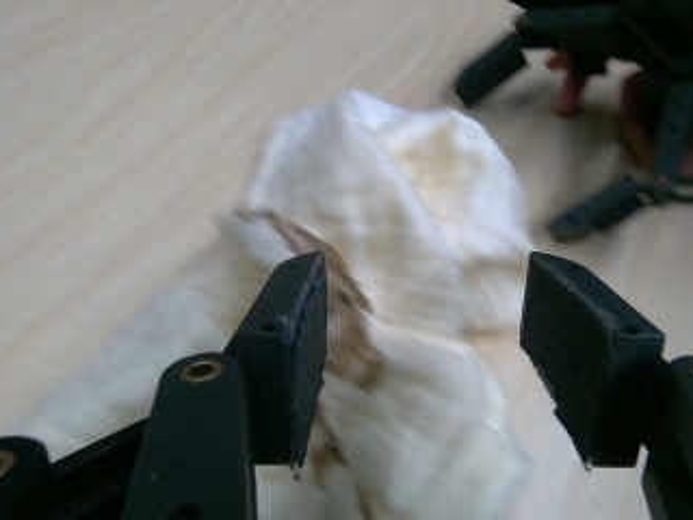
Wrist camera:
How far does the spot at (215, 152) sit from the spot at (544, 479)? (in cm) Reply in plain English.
The Euclidean distance from the spot at (544, 479) to the spot at (215, 152) measures 19.0 cm.
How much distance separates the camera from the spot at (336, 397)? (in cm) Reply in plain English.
The estimated depth of the spot at (336, 397) from the camera is 14.9 cm.
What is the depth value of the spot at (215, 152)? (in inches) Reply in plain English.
The depth of the spot at (215, 152) is 8.6 in.
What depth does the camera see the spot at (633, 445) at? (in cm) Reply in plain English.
The spot at (633, 445) is at a depth of 7.1 cm.
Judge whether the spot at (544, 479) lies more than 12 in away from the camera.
Nope.
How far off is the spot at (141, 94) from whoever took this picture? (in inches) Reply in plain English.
In camera coordinates, the spot at (141, 94) has a depth of 9.2 in.
